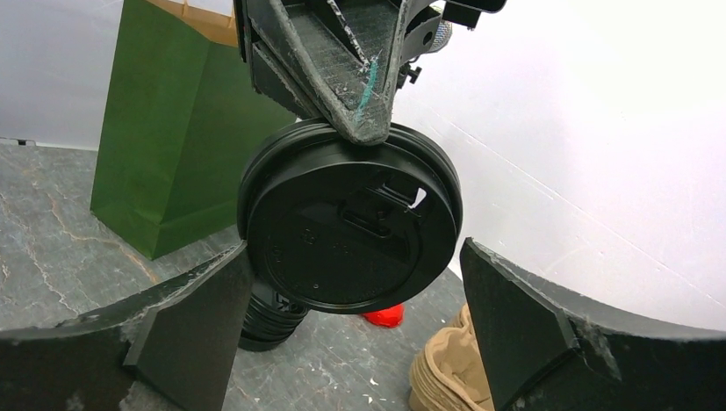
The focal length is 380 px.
- the spot at (377, 73) z-depth: 5 in.
- more remote of the spot at (716, 120) and the spot at (136, 29): The spot at (716, 120).
- the spot at (120, 208) camera depth: 17 in.
